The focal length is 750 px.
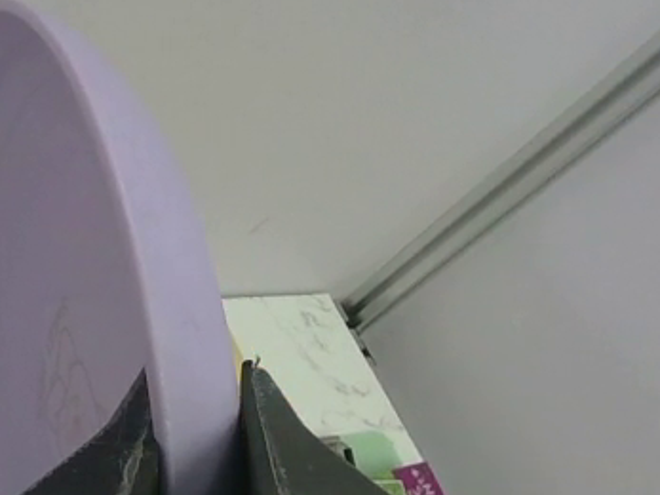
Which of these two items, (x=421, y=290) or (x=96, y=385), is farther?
(x=421, y=290)

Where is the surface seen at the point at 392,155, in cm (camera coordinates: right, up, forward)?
(4.0, 6.1, 51.0)

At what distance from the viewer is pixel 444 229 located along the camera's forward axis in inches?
25.68

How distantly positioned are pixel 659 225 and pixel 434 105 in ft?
0.680

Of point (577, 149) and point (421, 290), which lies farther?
point (421, 290)

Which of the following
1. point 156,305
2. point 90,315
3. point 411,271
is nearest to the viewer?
point 156,305

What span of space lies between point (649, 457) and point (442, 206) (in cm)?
24.1

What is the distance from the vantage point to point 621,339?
0.585 m

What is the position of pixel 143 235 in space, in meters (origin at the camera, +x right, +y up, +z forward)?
(-0.027, 0.002, 0.106)

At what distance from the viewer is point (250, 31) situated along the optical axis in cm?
33.2

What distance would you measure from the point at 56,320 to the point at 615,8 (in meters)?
0.416

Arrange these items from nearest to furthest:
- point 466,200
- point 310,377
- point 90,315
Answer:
point 90,315 < point 310,377 < point 466,200

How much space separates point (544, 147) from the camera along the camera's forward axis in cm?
60.4

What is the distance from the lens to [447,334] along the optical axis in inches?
26.34

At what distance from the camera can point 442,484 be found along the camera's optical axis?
665mm

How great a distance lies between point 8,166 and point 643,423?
514mm

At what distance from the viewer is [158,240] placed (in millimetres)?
109

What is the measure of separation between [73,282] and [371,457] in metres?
0.406

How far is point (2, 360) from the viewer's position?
0.224 meters

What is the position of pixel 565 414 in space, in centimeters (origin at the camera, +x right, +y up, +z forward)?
(18.2, -13.1, 60.9)

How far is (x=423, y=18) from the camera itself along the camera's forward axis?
0.391m

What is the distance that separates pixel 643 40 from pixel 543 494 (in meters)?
0.348

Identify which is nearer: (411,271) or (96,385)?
(96,385)
